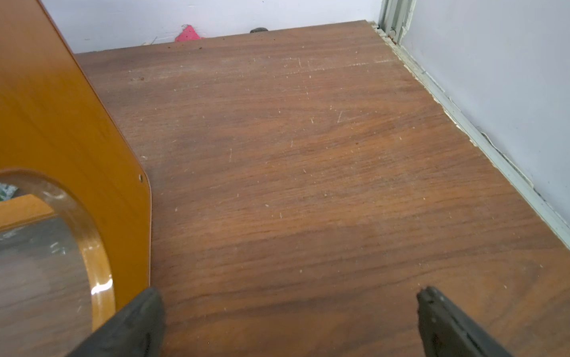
The camera sees point (481,0) at a depth of 30 centimeters.
Going straight from point (411,180) to point (143,306) covers 21 centimeters.
Ranking point (143,306) and point (103,202) by depth, the farther comes out as point (103,202).
The camera sees point (73,167) at a depth of 13 centimeters.
Seen from the camera, point (411,180) lies at a depth of 22 centimeters.
Comparing point (327,322) with point (510,84), the nearer to the camera is point (327,322).
